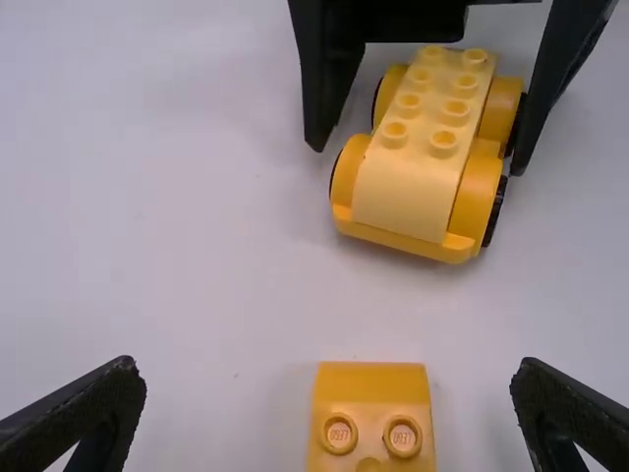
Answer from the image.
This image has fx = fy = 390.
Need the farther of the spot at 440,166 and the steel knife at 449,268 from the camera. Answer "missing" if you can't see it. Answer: missing
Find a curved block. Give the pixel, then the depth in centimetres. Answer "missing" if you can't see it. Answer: 373,418, 9.8 cm
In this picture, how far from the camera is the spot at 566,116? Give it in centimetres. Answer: about 18.1 cm
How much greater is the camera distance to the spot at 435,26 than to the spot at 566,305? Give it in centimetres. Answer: about 5.5 cm
